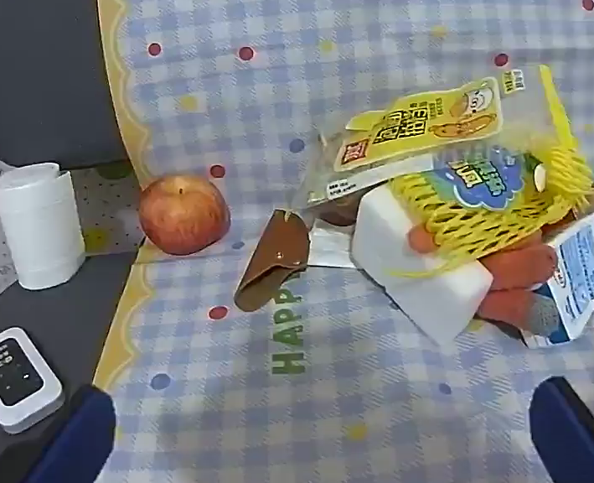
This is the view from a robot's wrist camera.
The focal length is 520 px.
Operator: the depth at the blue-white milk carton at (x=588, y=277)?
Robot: 34 cm
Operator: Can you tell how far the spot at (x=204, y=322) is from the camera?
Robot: 41 cm
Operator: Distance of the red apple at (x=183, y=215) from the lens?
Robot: 46 cm
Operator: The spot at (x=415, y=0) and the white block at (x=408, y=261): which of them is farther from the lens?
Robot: The spot at (x=415, y=0)
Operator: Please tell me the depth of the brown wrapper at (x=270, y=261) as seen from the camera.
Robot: 42 cm
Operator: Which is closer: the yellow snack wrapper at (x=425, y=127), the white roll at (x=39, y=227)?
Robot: The yellow snack wrapper
